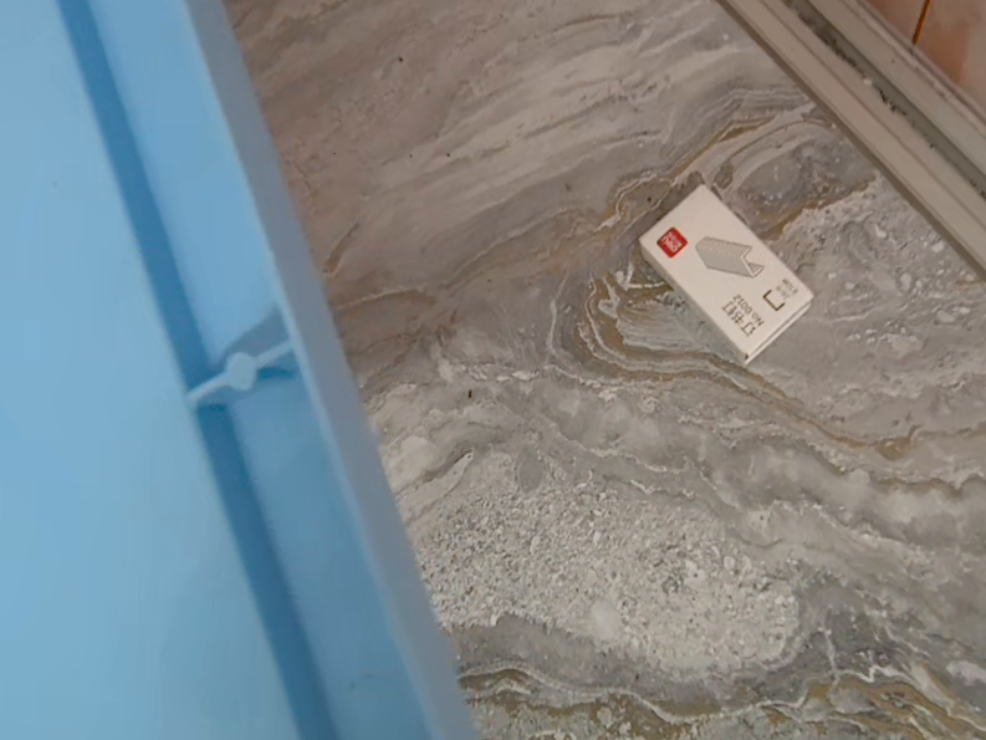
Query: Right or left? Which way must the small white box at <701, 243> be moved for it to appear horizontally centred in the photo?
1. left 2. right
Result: 1.
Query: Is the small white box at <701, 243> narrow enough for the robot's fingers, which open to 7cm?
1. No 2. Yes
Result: 2.
